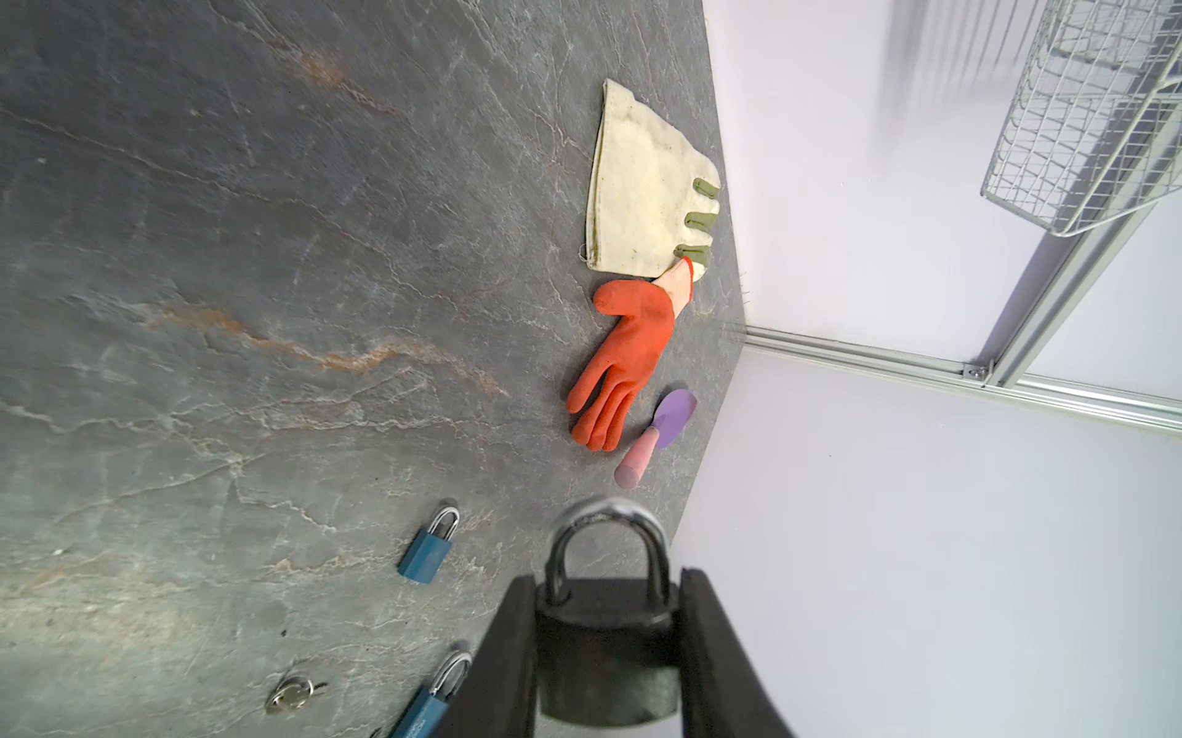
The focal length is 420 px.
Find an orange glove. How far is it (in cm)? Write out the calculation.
Pixel: (638, 301)
Endpoints: (597, 450), (642, 280)
Size in the image = √((642 - 597)² + (450 - 280)²) = 176 px
Physical size ≈ 15.2 cm
Distance = focal length × physical size / size in the image = 420 × 15.2 / 176 = 36.3 cm
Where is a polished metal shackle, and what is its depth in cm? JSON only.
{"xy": [601, 508], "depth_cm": 9.1}
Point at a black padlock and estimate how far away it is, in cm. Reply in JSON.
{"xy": [609, 682], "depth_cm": 8.1}
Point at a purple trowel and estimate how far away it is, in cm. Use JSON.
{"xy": [679, 403], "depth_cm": 54.4}
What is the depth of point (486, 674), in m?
0.07
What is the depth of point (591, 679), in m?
0.08
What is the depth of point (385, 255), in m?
0.20
